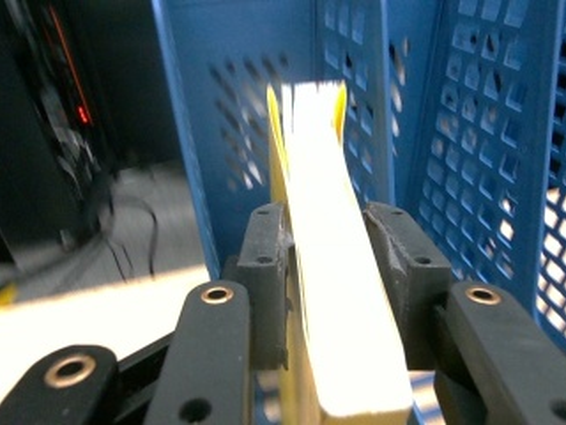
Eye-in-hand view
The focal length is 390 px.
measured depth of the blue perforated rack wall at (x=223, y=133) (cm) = 24.8
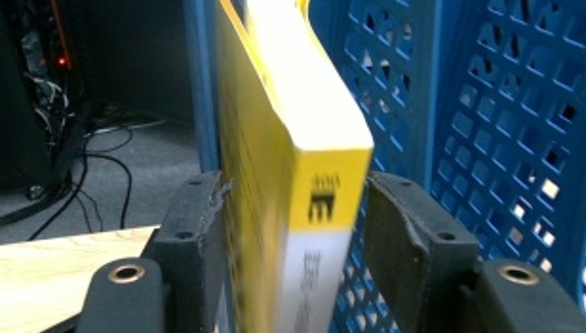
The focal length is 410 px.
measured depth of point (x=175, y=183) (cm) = 145.1
